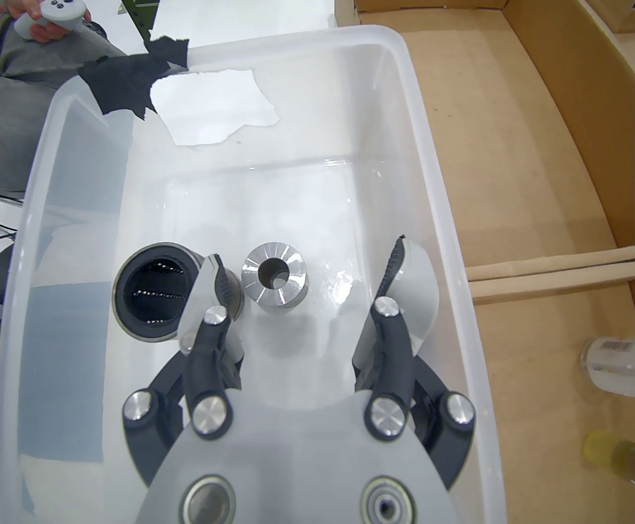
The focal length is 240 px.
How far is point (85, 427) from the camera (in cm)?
15.0
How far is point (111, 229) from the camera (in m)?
0.18
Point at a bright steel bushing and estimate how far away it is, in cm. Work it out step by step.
Pixel: (274, 270)
Edge pixels: (241, 274), (306, 274)
Span in pixels = 306 − 241 = 65 px
True span ≈ 3.8 cm
Distance from the camera = focal length × true span ÷ span in pixels = 240 × 3.8 ÷ 65 = 14.0 cm
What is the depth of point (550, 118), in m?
0.20
